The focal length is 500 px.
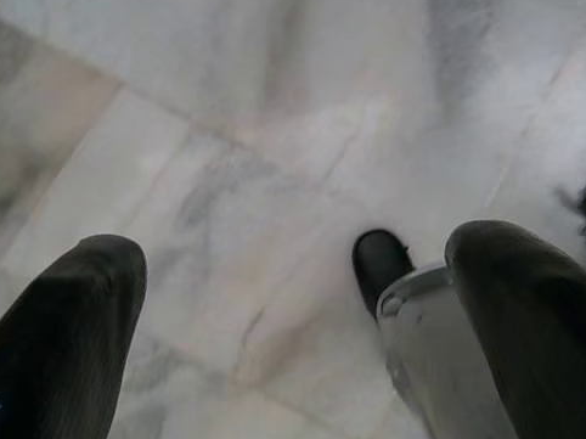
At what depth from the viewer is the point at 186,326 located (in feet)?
2.116

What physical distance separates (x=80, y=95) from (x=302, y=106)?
29.8 cm

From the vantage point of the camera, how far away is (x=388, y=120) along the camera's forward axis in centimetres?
62.1

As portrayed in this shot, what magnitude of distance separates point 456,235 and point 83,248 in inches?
2.91

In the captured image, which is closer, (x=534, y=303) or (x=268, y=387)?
(x=534, y=303)

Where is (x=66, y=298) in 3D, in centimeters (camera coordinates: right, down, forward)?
(-3.3, 1.1, 7.0)

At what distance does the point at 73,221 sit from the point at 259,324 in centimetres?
28.6

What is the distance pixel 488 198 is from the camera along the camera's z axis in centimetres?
61.0

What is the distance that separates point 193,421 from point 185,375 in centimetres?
6.2

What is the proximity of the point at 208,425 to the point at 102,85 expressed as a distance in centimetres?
47.0

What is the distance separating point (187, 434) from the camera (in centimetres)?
64.6

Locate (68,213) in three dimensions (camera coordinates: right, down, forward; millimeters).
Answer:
(-303, -8, 658)

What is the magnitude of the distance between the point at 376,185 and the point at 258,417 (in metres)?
0.333

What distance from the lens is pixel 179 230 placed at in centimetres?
64.4

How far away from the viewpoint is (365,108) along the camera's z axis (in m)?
0.622

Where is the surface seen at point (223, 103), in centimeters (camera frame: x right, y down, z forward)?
(-9.0, -14.8, 63.6)

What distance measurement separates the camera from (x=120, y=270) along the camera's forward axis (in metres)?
0.087

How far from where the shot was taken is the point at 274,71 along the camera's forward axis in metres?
0.630

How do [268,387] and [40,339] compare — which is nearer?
[40,339]

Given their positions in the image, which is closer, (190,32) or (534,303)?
(534,303)

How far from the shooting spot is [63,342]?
0.063 m
